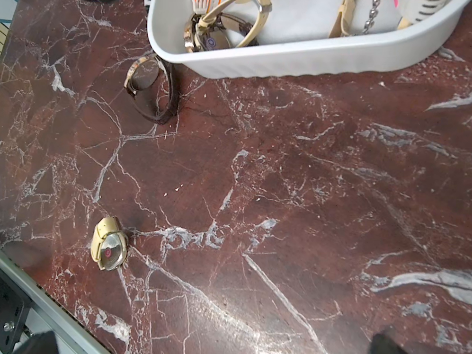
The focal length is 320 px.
- quick one: does the brown-strapped watch at pixel (148, 94) move right or left to get to the white storage box at pixel (297, 50)?
= right
- Moving the brown-strapped watch at pixel (148, 94) so it sits at the white storage box at pixel (297, 50): farther from the camera, or closer to the camera?
= closer
